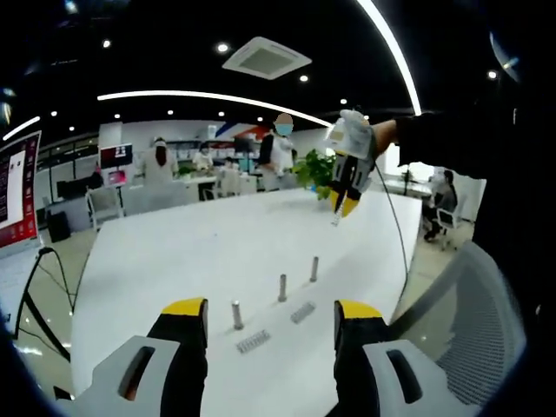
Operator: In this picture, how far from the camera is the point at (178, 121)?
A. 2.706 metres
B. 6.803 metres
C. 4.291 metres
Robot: C.
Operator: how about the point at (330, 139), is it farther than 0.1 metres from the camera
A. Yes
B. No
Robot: A.
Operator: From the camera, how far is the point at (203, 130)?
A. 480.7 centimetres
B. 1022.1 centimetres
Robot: A.
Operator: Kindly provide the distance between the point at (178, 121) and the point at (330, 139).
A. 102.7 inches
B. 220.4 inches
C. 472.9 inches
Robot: B.
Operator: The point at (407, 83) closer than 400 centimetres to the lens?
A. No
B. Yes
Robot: B.
